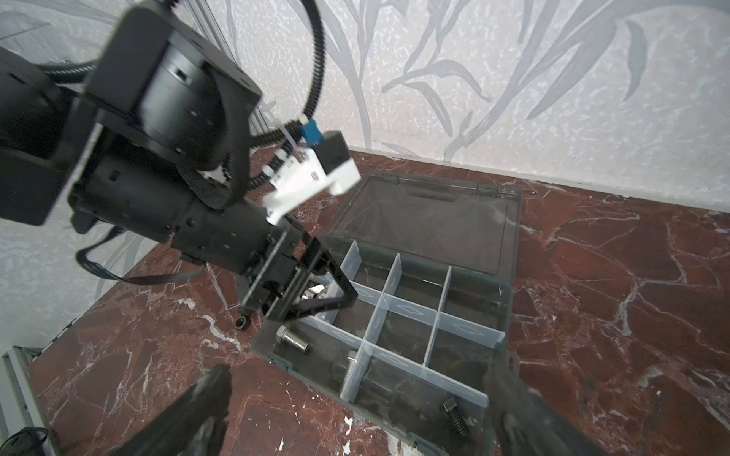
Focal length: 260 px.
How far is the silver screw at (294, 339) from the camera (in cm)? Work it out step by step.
Physical size ≈ 5.2 cm
Edges: (276, 332), (309, 345)
Apparent size = √((309 - 276)² + (345 - 332)²) = 35 px
Distance = focal length × physical size / apparent size = 260 × 5.2 / 35 = 38.6 cm
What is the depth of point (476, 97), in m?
0.459
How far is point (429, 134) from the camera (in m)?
0.557
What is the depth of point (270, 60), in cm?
64.0
